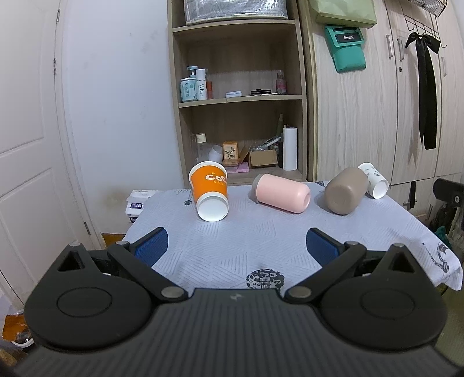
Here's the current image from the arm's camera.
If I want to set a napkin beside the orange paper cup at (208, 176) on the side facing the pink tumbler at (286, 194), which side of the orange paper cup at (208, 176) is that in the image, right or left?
right

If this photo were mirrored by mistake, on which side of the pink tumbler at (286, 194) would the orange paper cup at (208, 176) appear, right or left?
right

